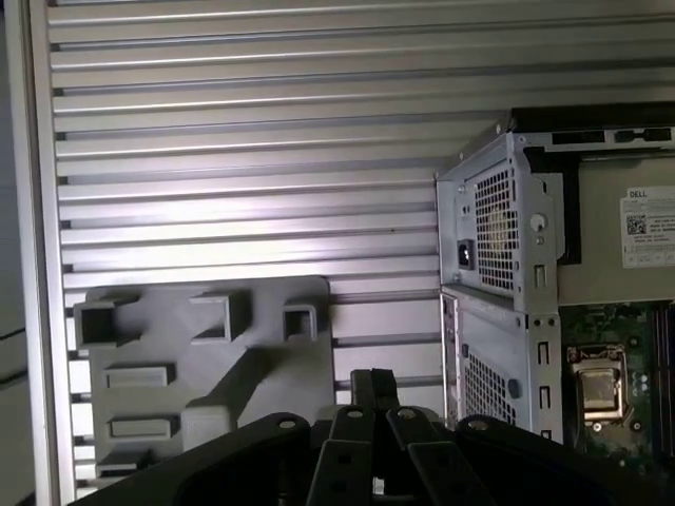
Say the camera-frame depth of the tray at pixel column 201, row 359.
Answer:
The camera is 369 mm from the tray at pixel column 201, row 359.
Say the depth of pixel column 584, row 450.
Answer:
The camera is 365 mm from pixel column 584, row 450.
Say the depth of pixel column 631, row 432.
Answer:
The camera is 365 mm from pixel column 631, row 432.
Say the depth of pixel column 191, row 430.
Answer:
The camera is 232 mm from pixel column 191, row 430.
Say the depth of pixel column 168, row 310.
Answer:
The camera is 369 mm from pixel column 168, row 310.
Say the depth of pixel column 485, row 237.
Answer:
The camera is 289 mm from pixel column 485, row 237.
